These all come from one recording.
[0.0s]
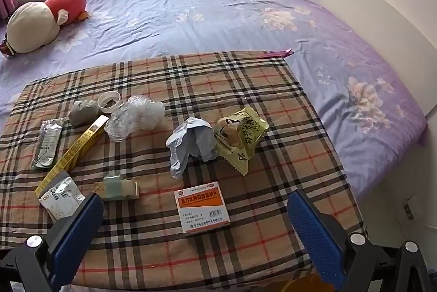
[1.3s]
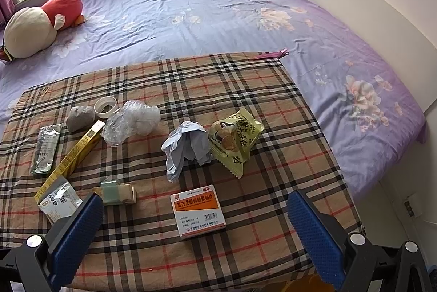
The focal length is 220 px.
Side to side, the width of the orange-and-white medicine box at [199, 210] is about 5 centimetres.
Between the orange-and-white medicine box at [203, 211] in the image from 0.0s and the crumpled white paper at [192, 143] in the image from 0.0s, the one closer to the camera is the orange-and-white medicine box.
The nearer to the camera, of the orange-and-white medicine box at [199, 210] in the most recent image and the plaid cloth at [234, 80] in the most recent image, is the orange-and-white medicine box.
